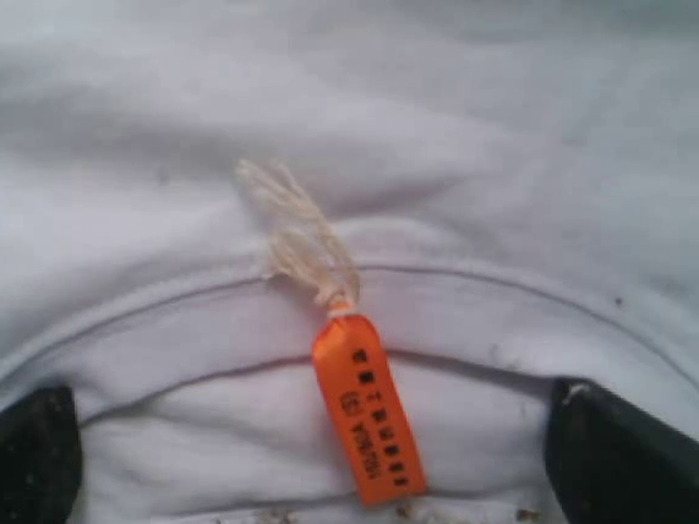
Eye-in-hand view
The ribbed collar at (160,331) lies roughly 36 mm from the fingertips.
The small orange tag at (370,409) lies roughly 14 mm from the fingertips.
